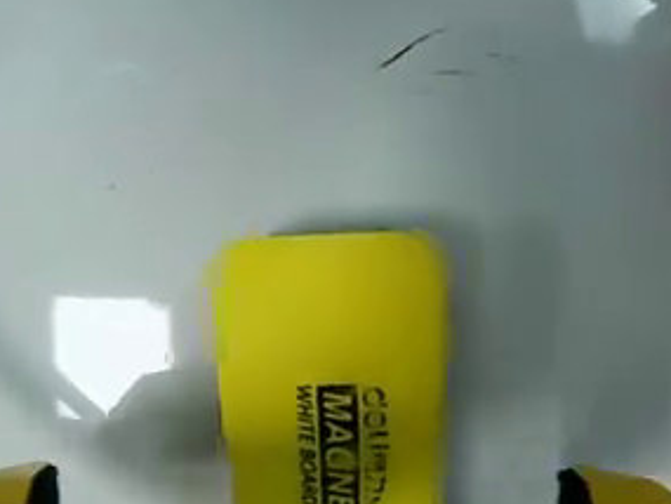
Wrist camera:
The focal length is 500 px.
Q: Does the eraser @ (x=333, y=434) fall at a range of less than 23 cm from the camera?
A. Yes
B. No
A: A
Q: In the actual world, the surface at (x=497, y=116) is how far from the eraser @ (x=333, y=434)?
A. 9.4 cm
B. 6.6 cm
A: A
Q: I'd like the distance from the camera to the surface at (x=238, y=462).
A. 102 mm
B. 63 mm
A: A
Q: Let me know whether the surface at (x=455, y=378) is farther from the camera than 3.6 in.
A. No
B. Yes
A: B
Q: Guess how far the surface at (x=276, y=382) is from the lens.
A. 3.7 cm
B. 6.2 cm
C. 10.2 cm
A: C
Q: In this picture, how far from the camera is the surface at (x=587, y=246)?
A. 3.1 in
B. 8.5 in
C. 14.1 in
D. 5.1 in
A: D
